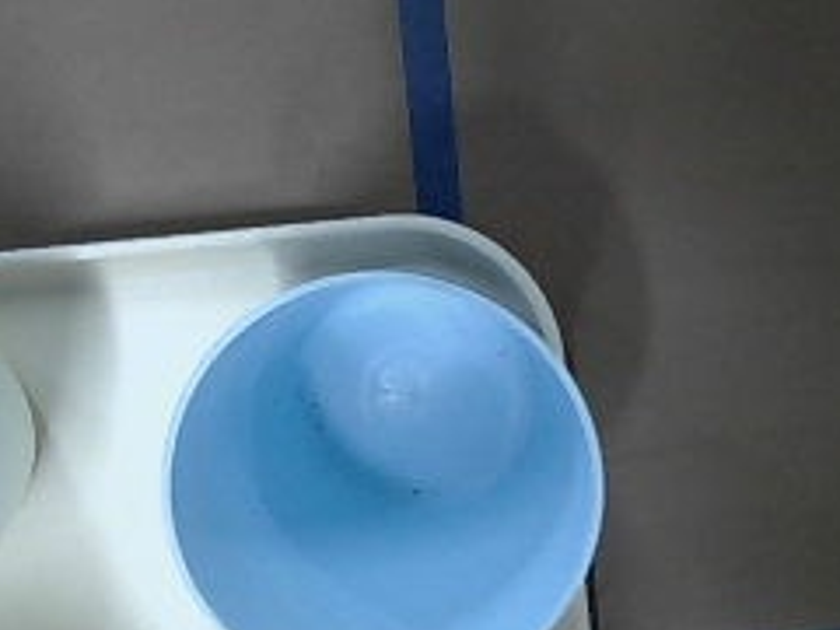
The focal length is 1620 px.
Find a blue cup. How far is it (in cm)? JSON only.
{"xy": [383, 442], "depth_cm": 36.6}
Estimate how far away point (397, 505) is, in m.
0.361
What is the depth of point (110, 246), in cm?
35.4
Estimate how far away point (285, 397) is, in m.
0.352
